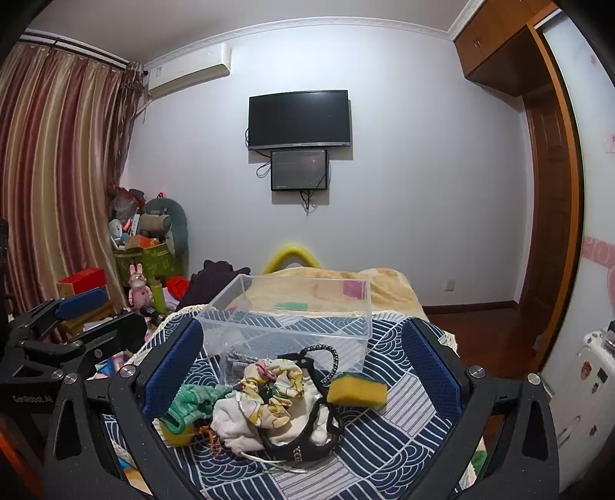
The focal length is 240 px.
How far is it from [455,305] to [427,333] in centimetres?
205.8

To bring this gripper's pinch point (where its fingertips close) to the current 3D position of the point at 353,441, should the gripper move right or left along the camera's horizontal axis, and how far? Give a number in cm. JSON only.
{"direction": "right", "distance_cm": 5.9}

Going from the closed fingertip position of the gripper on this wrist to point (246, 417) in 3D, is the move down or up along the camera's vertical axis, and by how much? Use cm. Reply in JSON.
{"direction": "down", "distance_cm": 13.7}

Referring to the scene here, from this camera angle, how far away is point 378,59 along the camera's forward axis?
1.295 metres

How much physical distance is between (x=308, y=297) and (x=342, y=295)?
6.3cm

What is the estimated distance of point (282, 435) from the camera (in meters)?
0.190

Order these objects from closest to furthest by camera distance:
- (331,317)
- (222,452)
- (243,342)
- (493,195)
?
(222,452)
(243,342)
(331,317)
(493,195)

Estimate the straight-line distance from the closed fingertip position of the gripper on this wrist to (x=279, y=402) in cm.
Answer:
14.0

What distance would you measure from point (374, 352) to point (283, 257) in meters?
1.453

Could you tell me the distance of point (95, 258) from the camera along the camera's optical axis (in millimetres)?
1325

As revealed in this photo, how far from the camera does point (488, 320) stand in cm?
147.8

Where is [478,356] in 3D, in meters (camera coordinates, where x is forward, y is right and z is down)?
(1.150, 1.190, 0.675)

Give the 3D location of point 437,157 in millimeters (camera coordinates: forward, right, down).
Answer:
(1431, 1011, -721)

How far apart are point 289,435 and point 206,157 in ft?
6.274

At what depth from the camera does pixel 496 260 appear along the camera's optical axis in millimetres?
1527

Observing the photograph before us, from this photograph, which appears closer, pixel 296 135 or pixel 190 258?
pixel 296 135

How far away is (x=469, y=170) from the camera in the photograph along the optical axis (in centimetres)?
140.6

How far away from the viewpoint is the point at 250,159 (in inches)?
64.49

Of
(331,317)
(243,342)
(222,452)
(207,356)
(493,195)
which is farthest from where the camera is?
(493,195)

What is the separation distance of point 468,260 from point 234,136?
208.8 centimetres

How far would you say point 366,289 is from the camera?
14.88 inches

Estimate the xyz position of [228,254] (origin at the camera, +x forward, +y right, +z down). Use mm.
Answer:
(1840, -574, -13)

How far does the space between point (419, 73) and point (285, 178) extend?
1.402 meters

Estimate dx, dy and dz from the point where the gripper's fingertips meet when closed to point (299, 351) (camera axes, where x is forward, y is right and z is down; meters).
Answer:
(0.170, -0.002, 0.091)

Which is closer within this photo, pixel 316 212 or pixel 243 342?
pixel 243 342

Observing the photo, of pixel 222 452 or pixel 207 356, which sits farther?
pixel 207 356

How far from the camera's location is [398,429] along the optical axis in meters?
0.203
